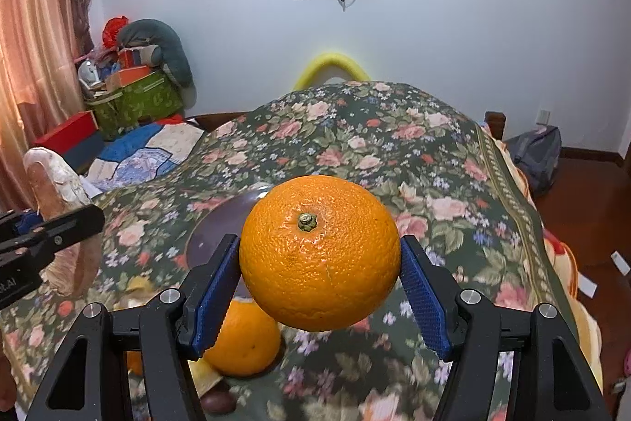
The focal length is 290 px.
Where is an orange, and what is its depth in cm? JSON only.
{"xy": [319, 248], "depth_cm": 9.2}
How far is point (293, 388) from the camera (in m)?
0.17
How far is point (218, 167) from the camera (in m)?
0.52
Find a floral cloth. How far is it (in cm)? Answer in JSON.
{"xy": [357, 393], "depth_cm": 15.6}
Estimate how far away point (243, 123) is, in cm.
68.7
